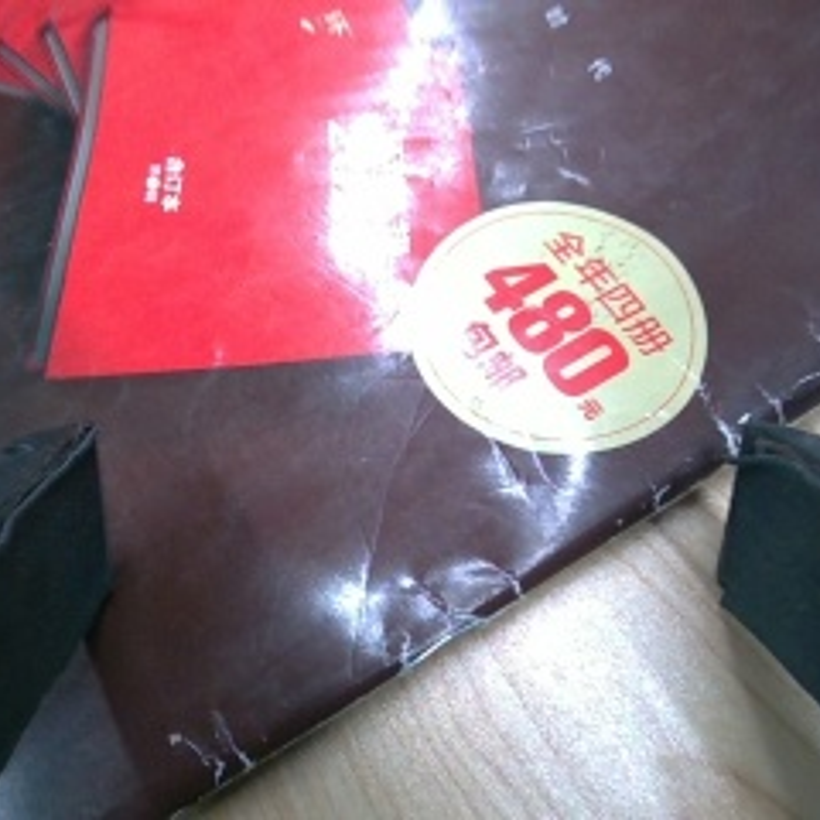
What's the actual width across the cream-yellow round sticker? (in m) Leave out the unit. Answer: 0.037
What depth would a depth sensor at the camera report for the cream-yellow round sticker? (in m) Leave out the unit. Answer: 0.096
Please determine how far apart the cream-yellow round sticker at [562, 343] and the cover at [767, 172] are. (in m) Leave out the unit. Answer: 0.041
